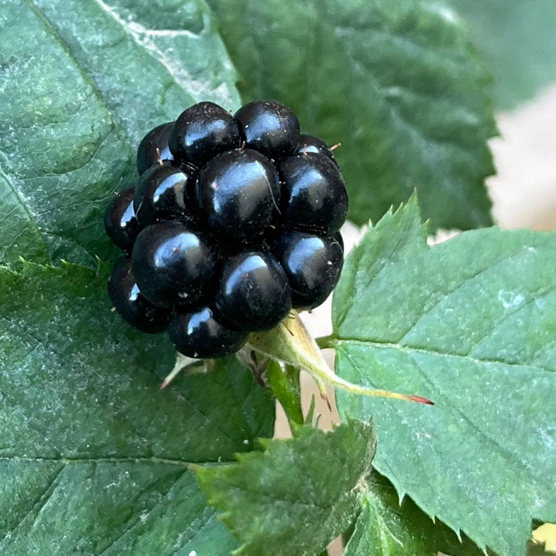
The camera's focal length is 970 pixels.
### will need to grip the ripe black blackberry at (x=227, y=228), how wide is it
Round it.
0.02 m

